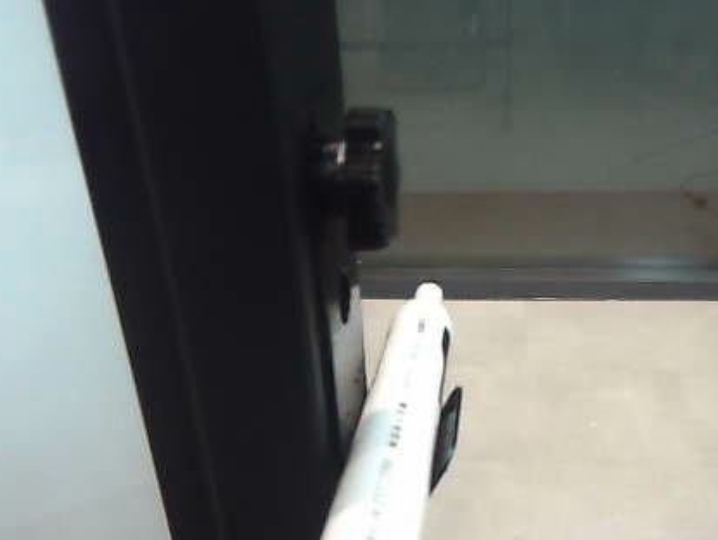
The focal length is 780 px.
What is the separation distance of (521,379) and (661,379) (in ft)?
0.94

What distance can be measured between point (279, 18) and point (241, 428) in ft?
0.21

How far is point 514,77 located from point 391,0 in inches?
11.95

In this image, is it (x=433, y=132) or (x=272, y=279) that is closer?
(x=272, y=279)

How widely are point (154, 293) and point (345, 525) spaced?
0.148 feet

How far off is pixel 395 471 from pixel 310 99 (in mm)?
59

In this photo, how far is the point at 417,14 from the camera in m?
1.66

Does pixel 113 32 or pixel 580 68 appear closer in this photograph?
pixel 113 32

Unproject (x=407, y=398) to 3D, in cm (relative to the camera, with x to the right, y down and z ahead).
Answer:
(0.9, 2.4, 14.4)

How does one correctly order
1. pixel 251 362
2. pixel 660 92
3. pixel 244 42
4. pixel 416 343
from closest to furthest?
pixel 244 42 → pixel 251 362 → pixel 416 343 → pixel 660 92

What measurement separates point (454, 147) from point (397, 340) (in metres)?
1.65

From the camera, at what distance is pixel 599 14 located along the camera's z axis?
160.2cm

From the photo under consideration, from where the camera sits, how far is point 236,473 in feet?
0.43

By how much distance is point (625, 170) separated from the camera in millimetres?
1743

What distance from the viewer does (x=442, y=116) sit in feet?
5.75

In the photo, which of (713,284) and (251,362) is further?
(713,284)

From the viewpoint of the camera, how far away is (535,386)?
156.0cm

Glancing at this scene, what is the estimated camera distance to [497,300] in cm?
188.9

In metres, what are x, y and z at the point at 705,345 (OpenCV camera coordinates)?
(0.756, 0.165, 1.657)

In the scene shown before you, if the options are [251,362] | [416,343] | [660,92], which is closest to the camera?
[251,362]

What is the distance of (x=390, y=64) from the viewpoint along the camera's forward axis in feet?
5.64

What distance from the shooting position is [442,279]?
189.6 centimetres

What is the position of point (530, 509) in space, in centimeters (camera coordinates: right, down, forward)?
(27.9, 39.2, 125.7)
